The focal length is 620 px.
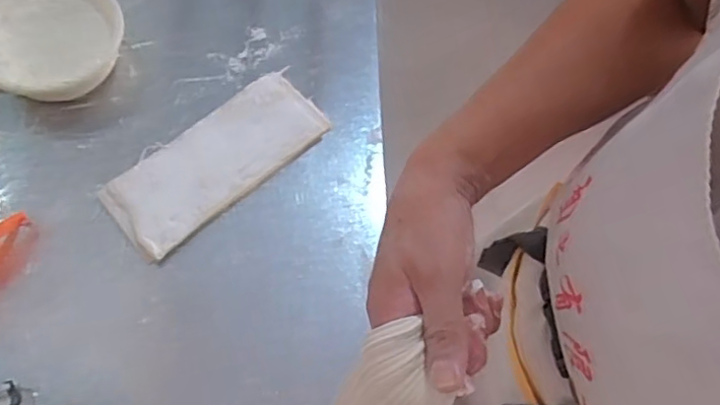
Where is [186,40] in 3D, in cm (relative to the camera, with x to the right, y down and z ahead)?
(-25.8, -24.1, 89.8)

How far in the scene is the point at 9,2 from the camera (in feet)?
2.74

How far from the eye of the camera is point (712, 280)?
0.827 ft

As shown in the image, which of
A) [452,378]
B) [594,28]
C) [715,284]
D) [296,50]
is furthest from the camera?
[296,50]

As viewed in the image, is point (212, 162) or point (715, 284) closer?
point (715, 284)

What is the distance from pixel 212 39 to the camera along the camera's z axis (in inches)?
35.33

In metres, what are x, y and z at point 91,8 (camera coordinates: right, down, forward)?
(-0.388, -0.281, 0.868)

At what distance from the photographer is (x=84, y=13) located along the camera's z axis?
867 millimetres

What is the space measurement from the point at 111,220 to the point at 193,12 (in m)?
0.36

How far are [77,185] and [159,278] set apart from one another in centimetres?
18.4

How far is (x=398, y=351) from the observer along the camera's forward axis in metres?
0.36

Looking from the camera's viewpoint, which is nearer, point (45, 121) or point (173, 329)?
point (173, 329)

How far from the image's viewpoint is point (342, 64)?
89.4cm

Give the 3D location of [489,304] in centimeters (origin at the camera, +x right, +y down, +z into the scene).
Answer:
(8.2, 6.5, 39.8)

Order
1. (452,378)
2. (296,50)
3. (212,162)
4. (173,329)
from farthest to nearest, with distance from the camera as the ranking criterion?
(296,50)
(212,162)
(173,329)
(452,378)

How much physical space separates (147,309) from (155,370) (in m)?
0.07

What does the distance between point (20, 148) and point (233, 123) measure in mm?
295

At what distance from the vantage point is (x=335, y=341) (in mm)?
708

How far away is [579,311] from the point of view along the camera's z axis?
37.3 cm

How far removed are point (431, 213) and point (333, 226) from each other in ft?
1.31

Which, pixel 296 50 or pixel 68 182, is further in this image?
pixel 296 50

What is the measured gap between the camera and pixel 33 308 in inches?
27.76

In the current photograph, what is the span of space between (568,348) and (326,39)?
63.6cm
